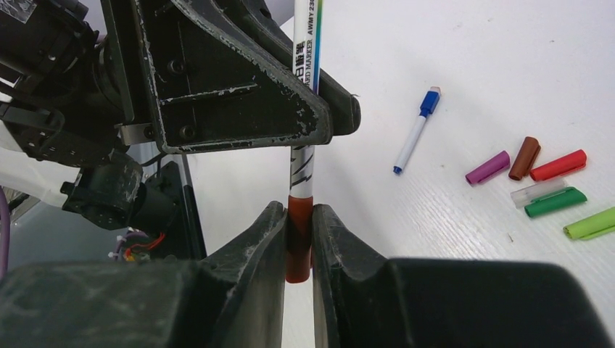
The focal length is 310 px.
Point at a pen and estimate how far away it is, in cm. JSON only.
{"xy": [430, 101], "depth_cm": 34.7}
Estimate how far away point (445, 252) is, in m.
0.282
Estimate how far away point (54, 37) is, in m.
0.175
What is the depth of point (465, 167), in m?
0.308
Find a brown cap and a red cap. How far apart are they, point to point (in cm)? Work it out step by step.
Brown cap: pixel (530, 148), depth ≈ 28.0 cm
Red cap: pixel (568, 163), depth ≈ 26.2 cm
Gap across the image ≈ 2.4 cm
Depth gap = 28.0 - 26.2 = 1.8 cm
Total distance = √(gap across the image² + depth gap²) = √(2.4² + 1.8²) = 3.0 cm
